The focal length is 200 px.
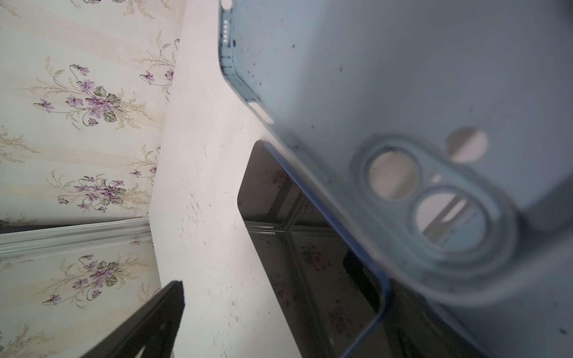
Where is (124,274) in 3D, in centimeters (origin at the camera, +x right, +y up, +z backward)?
(-40.2, -23.3, -51.0)

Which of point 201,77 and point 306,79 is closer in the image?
point 306,79

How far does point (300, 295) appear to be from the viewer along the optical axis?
0.140 meters

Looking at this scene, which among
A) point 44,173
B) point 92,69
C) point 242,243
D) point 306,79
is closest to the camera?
point 306,79

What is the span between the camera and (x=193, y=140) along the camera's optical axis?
0.321 meters

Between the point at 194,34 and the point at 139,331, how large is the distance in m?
0.372

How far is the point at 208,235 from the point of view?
0.901ft

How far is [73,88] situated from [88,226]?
1.078 feet

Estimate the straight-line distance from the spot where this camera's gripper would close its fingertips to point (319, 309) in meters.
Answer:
0.051

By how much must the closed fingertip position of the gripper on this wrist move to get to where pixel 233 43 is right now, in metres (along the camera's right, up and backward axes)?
(-0.028, 0.123, -0.023)

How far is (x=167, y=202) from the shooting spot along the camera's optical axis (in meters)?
0.430

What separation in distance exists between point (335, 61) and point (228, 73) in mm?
75

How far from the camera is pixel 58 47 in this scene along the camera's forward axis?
342mm

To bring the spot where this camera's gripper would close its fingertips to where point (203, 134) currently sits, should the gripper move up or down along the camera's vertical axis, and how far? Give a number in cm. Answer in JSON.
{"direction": "up", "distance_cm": 10.8}

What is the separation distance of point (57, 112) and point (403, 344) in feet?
1.979

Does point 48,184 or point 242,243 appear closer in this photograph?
point 242,243

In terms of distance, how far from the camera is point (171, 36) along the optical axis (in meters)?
0.391

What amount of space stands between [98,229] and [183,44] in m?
0.498

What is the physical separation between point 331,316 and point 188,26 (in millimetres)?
432

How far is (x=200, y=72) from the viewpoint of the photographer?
29.9cm

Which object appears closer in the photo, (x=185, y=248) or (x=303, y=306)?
(x=303, y=306)

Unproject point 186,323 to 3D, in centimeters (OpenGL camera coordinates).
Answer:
(-16.3, -23.2, -34.0)

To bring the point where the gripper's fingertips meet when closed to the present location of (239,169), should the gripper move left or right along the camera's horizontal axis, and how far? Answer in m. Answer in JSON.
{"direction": "left", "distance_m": 0.046}

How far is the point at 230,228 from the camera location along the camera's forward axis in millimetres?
231

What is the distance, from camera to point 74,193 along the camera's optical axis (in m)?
0.492

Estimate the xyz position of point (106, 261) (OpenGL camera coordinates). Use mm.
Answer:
(-449, -203, -515)

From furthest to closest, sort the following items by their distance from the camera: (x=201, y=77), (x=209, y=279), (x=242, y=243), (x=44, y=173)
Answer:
(x=44, y=173)
(x=201, y=77)
(x=209, y=279)
(x=242, y=243)
